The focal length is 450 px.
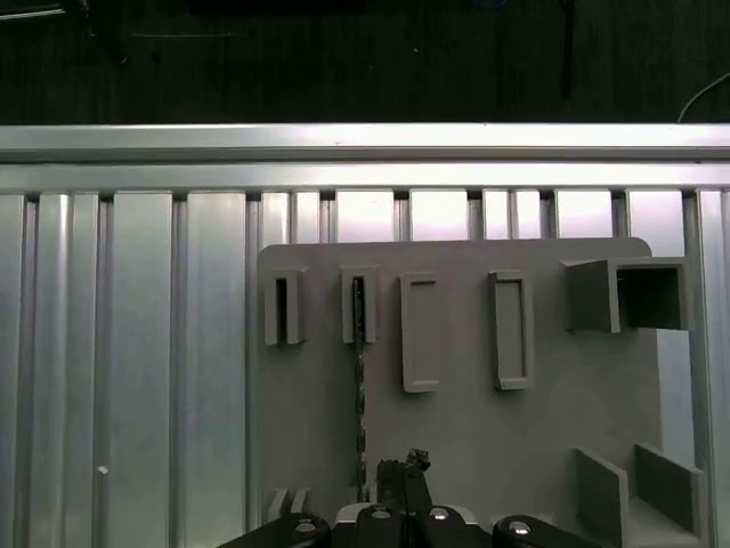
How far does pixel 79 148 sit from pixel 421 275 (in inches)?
7.52

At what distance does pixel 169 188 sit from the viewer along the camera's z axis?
0.784 ft

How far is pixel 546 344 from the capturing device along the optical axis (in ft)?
0.764

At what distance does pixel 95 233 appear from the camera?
237mm

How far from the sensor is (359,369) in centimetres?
21.7

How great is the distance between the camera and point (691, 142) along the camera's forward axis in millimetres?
246

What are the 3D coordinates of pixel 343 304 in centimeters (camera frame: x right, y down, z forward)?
(-0.9, 1.1, 21.0)

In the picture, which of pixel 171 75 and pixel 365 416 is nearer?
pixel 365 416

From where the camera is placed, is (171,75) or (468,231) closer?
(468,231)

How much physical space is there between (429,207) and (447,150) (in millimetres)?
33

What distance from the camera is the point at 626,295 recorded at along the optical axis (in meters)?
0.234

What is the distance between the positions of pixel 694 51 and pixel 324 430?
53.75 inches

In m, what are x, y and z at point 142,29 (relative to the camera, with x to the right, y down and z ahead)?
(-0.517, -0.586, 1.044)

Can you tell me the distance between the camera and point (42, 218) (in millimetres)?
236

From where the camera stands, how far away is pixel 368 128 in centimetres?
24.2

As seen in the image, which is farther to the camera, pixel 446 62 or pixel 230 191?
pixel 446 62

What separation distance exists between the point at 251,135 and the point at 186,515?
202 millimetres

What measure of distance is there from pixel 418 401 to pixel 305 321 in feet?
0.231

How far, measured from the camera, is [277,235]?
239 mm

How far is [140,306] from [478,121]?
0.986 meters

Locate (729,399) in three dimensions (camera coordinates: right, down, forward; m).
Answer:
(0.197, 0.064, 0.241)
